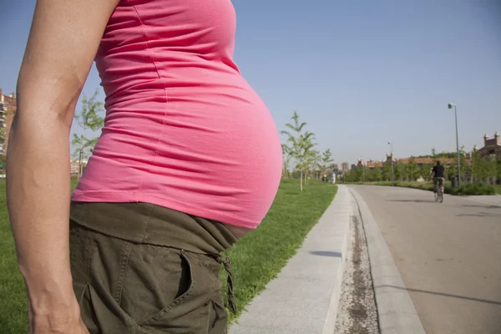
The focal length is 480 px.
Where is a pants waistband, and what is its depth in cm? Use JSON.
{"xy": [154, 225], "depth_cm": 90.7}
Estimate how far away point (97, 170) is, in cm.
91.7
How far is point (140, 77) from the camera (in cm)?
92.0
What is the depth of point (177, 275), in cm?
91.2
